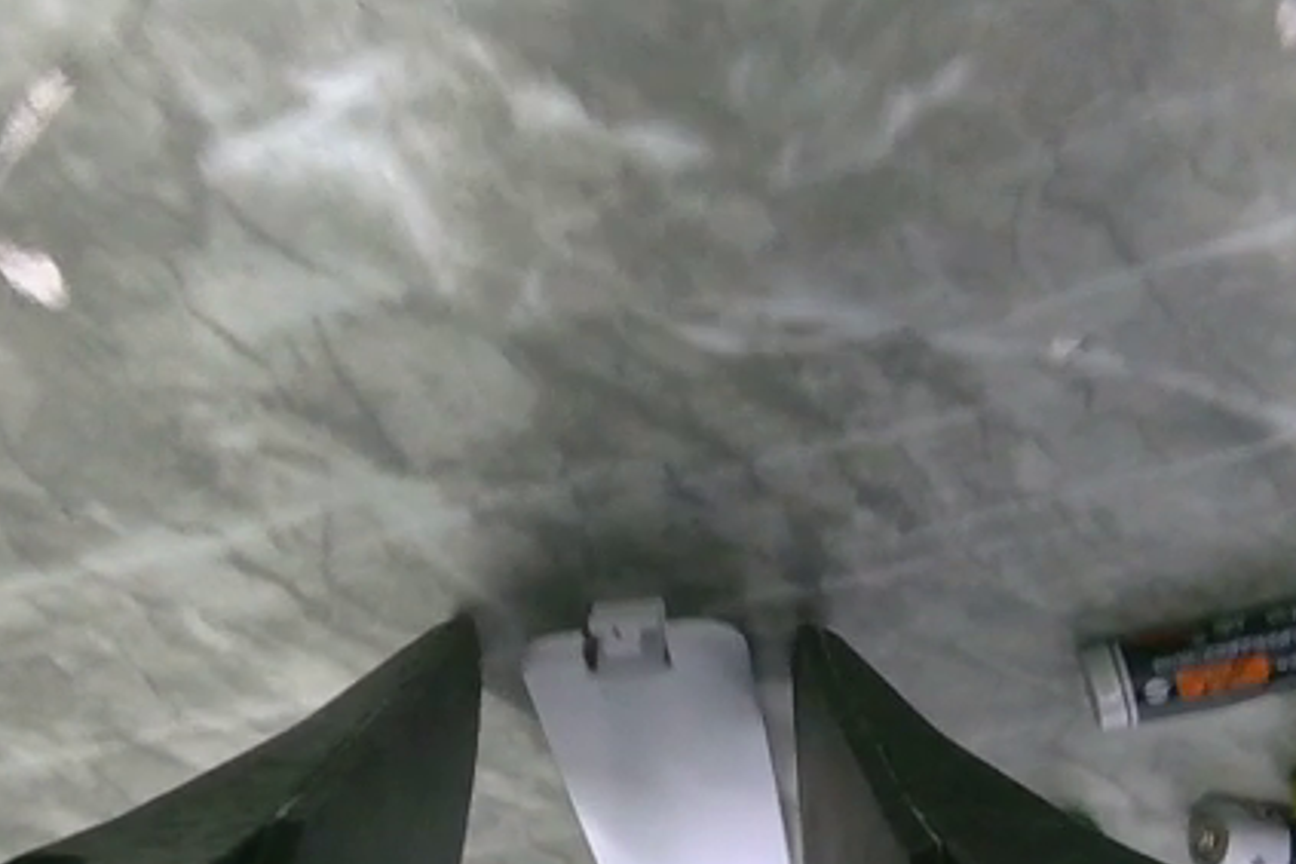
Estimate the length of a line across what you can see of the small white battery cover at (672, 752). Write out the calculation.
Real span ≈ 2.8 cm
Edge pixels: (563, 776), (767, 732)
Span in the image = √((767 − 563)² + (776 − 732)²) = 209 px
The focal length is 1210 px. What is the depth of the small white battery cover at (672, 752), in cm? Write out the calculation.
Depth = focal length × real span ÷ span in the image = 1210 × 2.8 ÷ 209 = 16.2 cm
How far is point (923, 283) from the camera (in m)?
0.12
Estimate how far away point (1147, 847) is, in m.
0.17
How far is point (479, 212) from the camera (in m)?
0.12
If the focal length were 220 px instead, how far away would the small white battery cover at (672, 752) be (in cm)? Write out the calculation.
Depth = focal length × real span ÷ span in the image = 220 × 2.8 ÷ 209 = 2.9 cm
